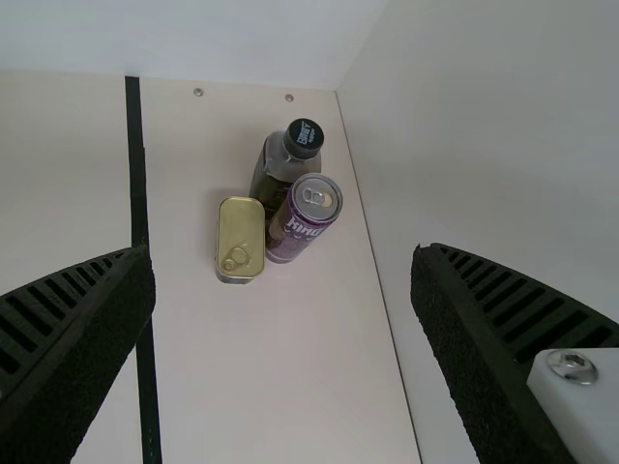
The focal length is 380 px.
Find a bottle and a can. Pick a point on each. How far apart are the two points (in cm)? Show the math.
Bottle: pixel (291, 150), depth ≈ 38.9 cm
Can: pixel (310, 208), depth ≈ 37.6 cm
Offset in the image plane ≈ 6.3 cm
Depth offset = 38.9 − 37.6 = 1.3 cm
Total distance = √(offset in the image plane² + depth offset²) = √(6.3² + 1.3²) = 6.4 cm
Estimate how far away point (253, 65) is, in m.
0.56
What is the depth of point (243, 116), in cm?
56.8
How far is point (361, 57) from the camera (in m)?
0.56
